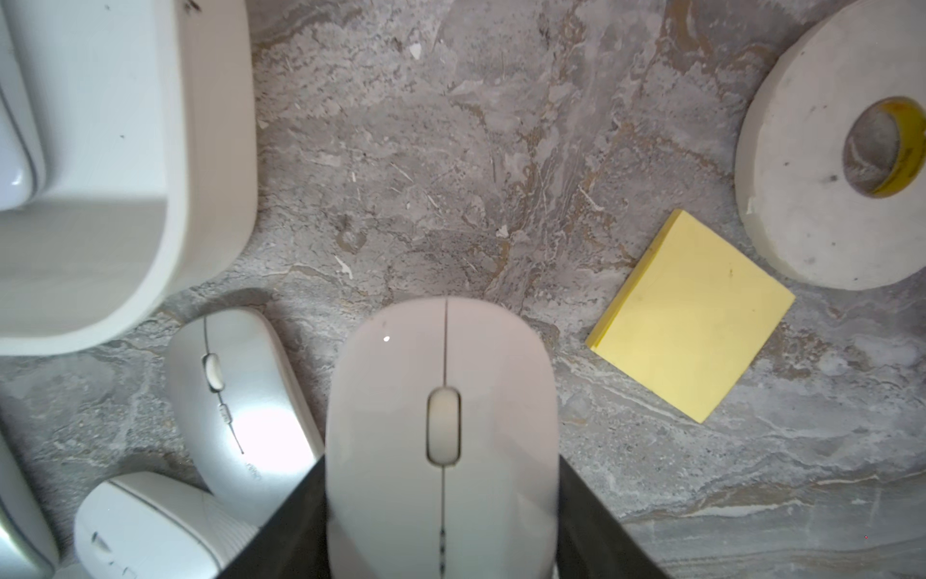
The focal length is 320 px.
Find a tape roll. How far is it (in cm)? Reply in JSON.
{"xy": [818, 210], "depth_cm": 15.4}
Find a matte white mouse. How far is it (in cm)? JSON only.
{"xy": [442, 459], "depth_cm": 7.4}
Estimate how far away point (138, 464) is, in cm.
17.7
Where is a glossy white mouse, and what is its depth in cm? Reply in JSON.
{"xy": [152, 527], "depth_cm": 15.7}
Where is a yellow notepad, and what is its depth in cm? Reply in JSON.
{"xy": [689, 320], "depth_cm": 16.3}
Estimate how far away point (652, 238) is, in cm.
16.4
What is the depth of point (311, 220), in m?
0.157
